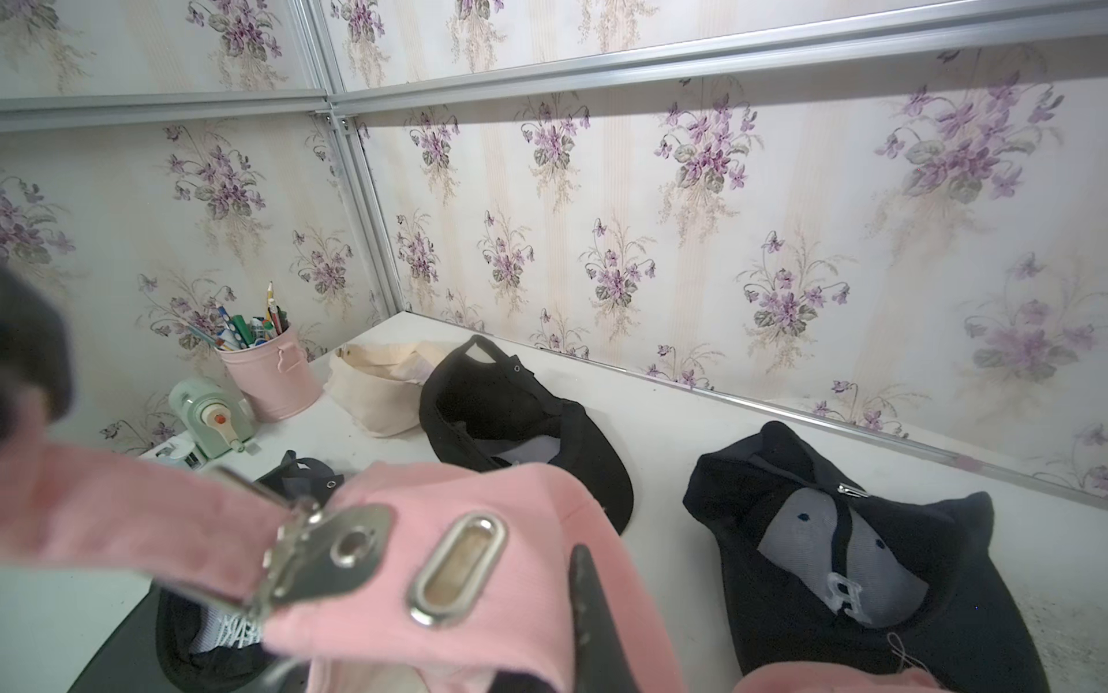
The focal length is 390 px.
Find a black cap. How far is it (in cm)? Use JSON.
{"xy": [494, 420], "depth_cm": 48.4}
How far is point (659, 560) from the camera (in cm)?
36.4
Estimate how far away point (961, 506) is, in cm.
28.4
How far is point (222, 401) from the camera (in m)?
0.502
